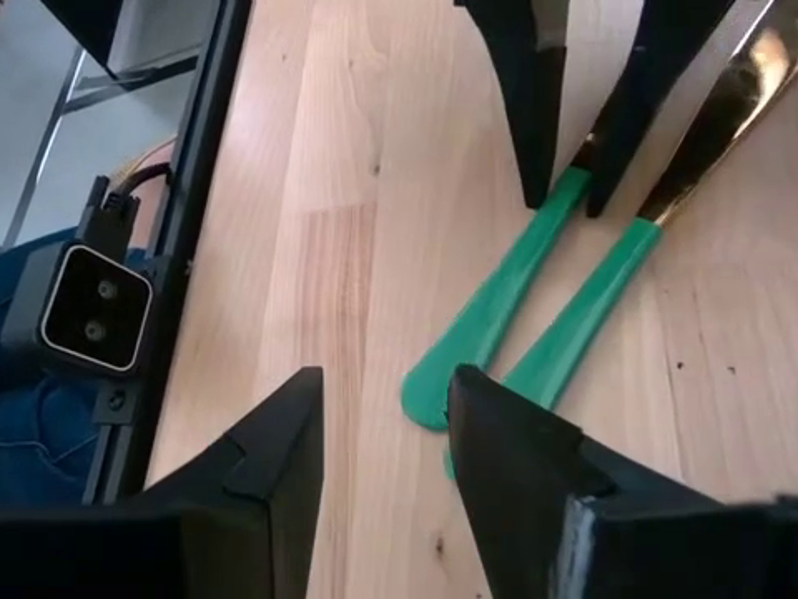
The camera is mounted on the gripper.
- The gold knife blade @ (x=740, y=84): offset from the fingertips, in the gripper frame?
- 12.0 cm right, 5.9 cm up and 9.2 cm forward
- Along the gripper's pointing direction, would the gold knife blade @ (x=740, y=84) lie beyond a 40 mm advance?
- Yes
